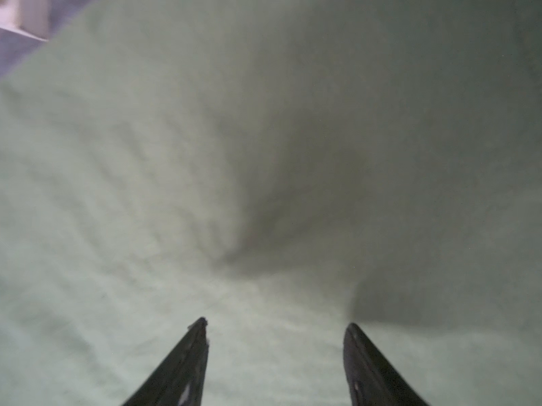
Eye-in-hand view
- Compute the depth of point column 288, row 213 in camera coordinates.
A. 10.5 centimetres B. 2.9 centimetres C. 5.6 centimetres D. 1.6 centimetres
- A.
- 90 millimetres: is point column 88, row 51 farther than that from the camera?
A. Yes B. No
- A.
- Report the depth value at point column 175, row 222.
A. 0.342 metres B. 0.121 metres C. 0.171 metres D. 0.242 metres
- B.
